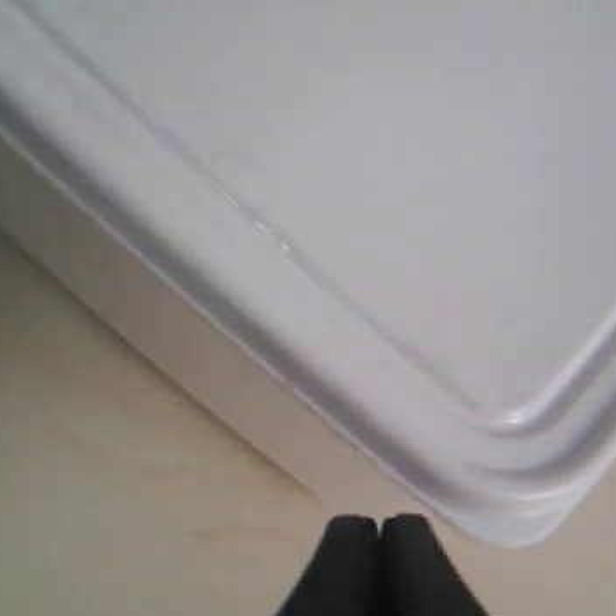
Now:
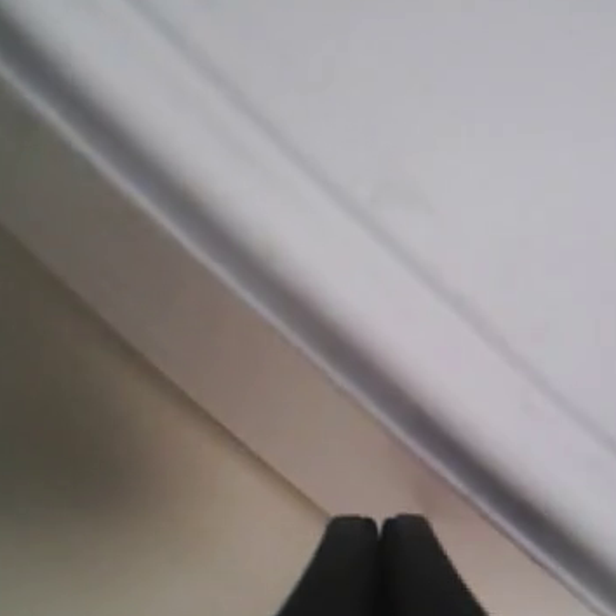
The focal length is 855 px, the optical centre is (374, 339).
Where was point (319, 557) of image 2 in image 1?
on the gripper
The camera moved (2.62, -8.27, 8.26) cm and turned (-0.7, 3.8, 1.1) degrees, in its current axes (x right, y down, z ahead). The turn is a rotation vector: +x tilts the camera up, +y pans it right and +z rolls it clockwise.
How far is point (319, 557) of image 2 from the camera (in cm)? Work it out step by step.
Match in image 1: it moves with the camera, so can't triangulate
Depth by eye ≈ 10.2 cm
